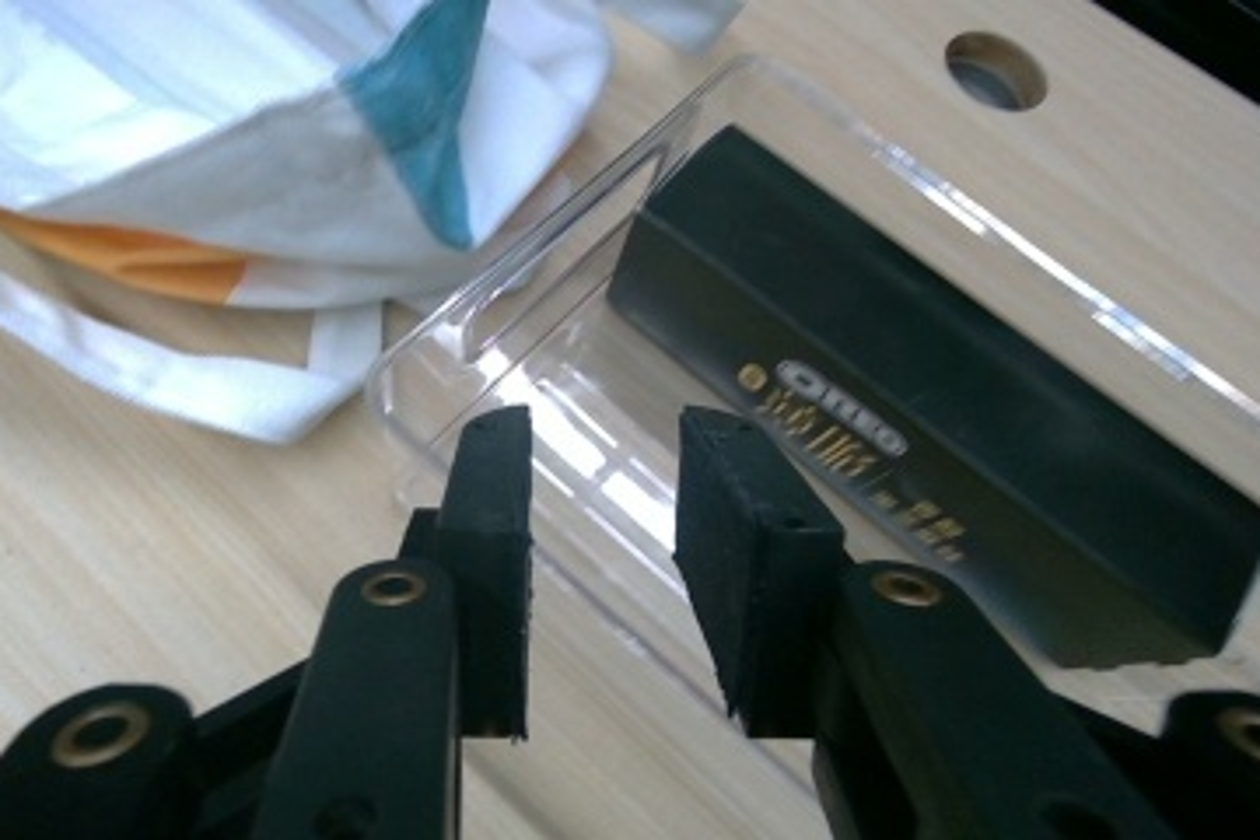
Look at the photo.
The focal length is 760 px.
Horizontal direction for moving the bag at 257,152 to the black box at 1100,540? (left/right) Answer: right
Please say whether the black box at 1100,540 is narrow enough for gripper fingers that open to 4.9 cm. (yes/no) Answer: No
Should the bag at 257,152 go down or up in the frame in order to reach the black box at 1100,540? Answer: down
